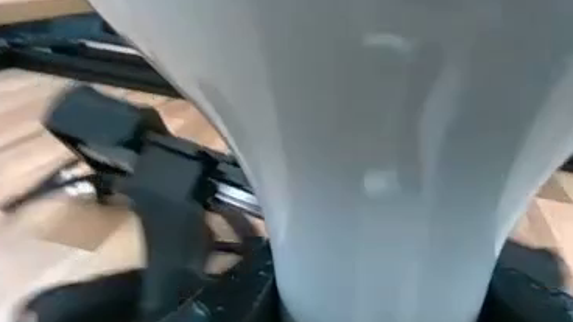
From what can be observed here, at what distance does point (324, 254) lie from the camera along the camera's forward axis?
6.5 cm

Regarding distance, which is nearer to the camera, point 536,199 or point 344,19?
point 344,19

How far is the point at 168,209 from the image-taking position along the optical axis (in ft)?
0.612

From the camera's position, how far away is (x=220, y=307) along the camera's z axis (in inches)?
2.81

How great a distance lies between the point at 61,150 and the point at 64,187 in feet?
0.200

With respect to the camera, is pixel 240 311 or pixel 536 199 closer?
pixel 240 311

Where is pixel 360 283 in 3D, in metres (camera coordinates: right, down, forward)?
(0.010, 0.016, 0.065)

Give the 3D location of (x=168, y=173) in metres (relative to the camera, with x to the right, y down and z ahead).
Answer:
(-0.044, 0.005, 0.190)

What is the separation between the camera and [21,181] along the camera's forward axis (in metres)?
0.322

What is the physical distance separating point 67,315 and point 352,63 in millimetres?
197

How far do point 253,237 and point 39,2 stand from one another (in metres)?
0.575

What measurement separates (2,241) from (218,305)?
0.234 m

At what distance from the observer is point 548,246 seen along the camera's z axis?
1.077 ft

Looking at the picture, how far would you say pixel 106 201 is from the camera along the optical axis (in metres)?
0.312

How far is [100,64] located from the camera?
1.772 feet

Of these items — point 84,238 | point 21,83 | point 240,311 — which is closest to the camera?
point 240,311

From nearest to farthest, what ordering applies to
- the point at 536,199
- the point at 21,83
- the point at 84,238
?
the point at 84,238 → the point at 536,199 → the point at 21,83

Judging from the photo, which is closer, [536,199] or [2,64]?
[536,199]

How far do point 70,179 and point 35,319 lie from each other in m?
0.135

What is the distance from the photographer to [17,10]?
0.646 meters

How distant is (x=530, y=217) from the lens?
364 millimetres

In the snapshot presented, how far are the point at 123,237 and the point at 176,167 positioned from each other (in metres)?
0.107

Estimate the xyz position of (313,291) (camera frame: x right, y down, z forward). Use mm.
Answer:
(4, 18, 69)
